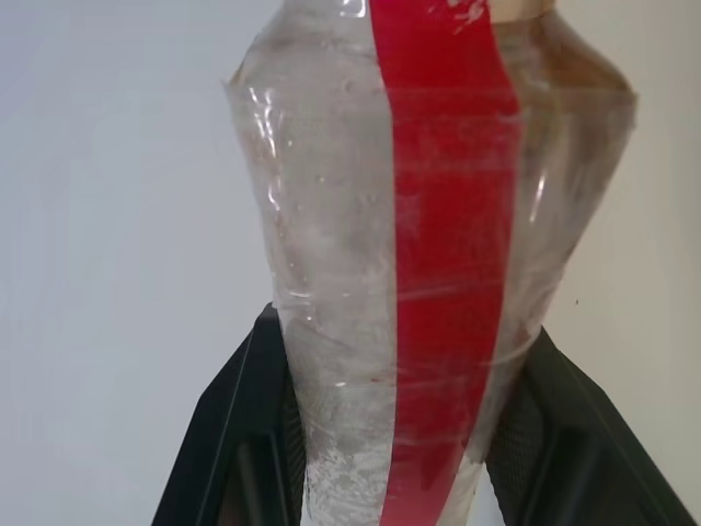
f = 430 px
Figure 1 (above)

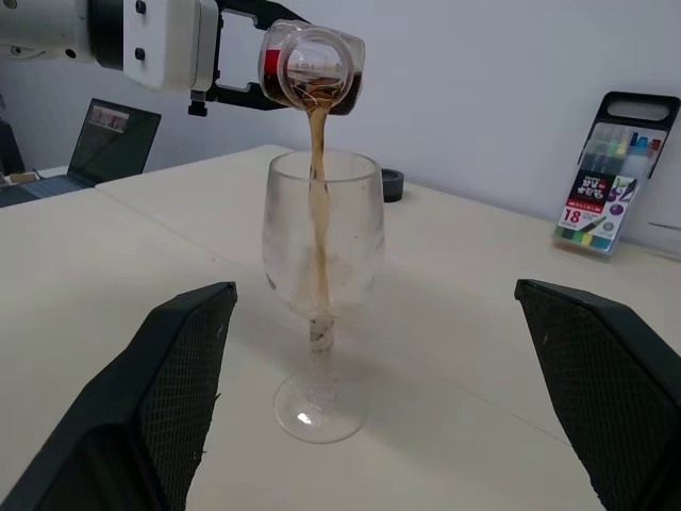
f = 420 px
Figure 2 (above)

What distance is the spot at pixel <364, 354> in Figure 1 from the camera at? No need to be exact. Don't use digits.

Sixty-four millimetres

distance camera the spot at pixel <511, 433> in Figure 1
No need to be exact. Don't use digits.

Sixty-nine millimetres

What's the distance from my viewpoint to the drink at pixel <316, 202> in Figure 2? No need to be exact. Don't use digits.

One hundred eighty-five millimetres

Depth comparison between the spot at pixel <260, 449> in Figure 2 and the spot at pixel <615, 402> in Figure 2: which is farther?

The spot at pixel <260, 449> in Figure 2

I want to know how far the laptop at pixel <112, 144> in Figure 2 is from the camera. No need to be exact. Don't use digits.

Nine hundred fourteen millimetres

